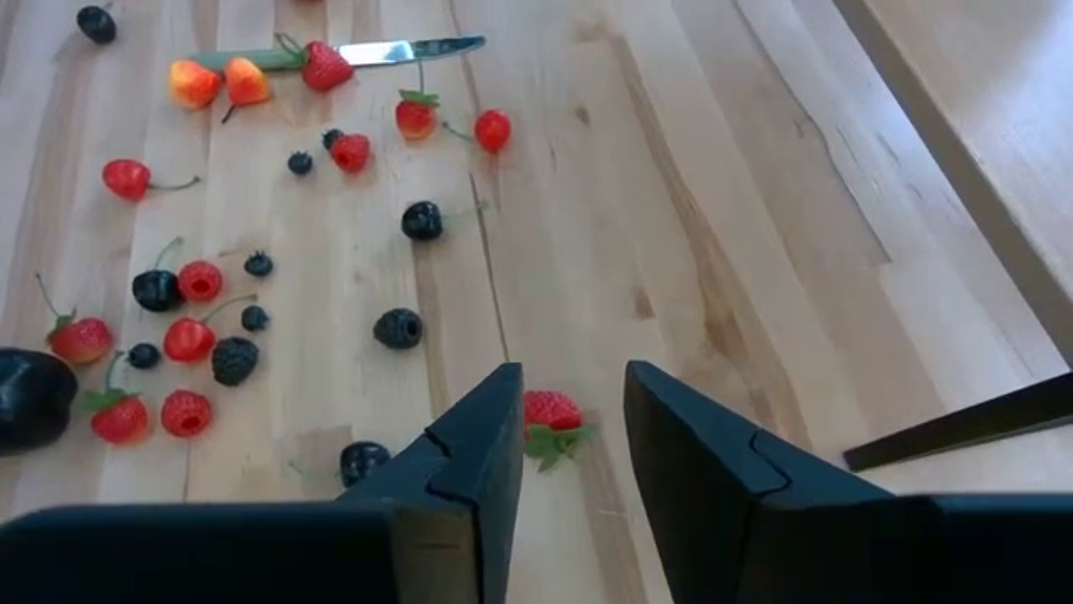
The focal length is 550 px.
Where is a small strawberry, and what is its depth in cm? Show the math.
Location: (79, 338)
Endpoints: (49, 343), (75, 308)
Size in pixels = √((75 − 49)² + (343 − 308)²) = 44 px
Physical size ≈ 2.4 cm
Distance = focal length × physical size ÷ size in pixels = 550 × 2.4 ÷ 44 = 30.0 cm
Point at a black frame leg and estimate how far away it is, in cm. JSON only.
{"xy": [1030, 410], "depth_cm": 16.3}
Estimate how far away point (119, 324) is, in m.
0.320
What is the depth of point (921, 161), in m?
0.343
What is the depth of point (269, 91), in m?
0.385
